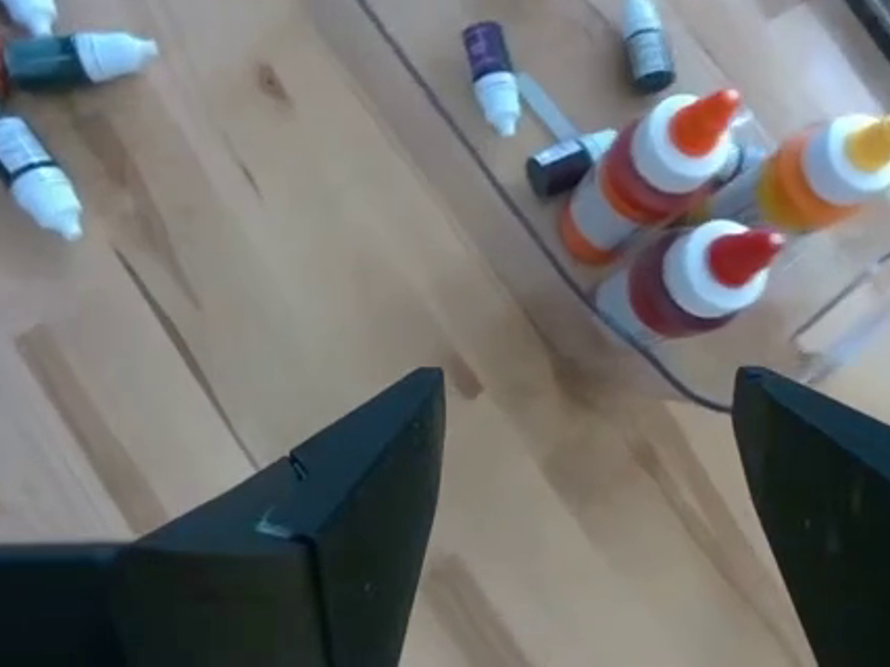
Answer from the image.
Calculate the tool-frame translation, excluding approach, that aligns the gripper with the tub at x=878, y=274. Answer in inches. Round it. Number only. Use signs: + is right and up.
6, -2
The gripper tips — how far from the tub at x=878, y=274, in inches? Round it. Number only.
11
